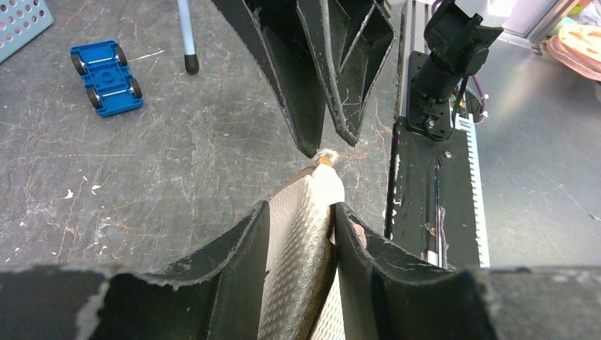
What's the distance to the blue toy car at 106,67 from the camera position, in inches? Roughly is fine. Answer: 15
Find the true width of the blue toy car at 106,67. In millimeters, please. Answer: 57
